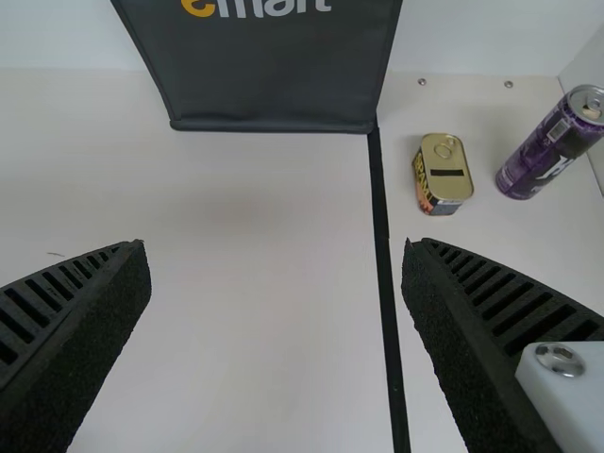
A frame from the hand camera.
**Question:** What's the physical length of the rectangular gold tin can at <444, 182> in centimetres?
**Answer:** 10.7

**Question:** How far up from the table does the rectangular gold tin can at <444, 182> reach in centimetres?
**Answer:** 4.9

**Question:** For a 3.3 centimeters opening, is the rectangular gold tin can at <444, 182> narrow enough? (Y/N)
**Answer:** N

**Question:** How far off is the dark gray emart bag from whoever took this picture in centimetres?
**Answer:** 43.7

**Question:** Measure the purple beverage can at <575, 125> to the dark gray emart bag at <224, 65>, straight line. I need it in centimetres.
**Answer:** 38.7

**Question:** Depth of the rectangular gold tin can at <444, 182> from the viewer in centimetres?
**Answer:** 45.4

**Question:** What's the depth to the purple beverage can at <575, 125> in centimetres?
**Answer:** 37.5

